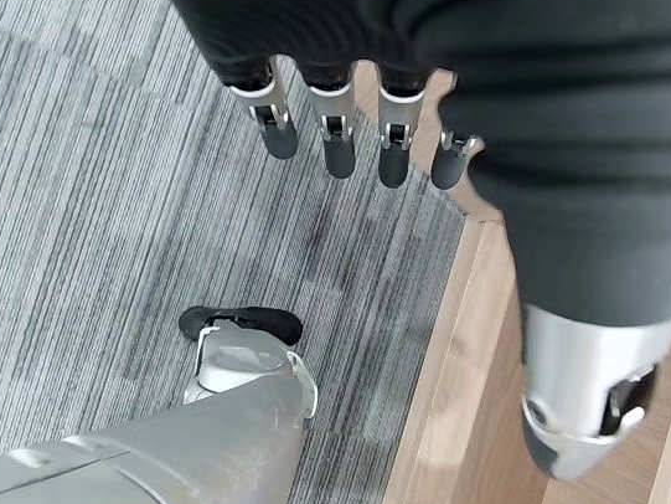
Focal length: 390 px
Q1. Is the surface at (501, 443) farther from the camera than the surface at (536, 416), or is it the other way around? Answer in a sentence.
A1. Checking the surface at (501, 443) against the surface at (536, 416), the farther from the camera turns out to be the surface at (501, 443).

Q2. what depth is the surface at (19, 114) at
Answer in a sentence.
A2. The distance from the camera to the surface at (19, 114) comes out to 55.0 centimeters.

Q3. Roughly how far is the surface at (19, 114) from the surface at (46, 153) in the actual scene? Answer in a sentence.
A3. The distance from the surface at (19, 114) to the surface at (46, 153) is 5.4 centimeters.

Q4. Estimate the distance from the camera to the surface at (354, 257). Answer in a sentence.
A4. The estimated depth of the surface at (354, 257) from the camera is 69.3 centimeters.

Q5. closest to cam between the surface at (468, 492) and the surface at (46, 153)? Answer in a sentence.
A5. In the comparison between the surface at (468, 492) and the surface at (46, 153), the closer to the camera is the surface at (46, 153).

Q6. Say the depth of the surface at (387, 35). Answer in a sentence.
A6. Looking through the camera, the surface at (387, 35) is about 6.9 centimeters away.

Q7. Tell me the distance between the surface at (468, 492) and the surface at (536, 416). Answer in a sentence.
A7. distance from the surface at (468, 492) to the surface at (536, 416) is roughly 79.2 centimeters

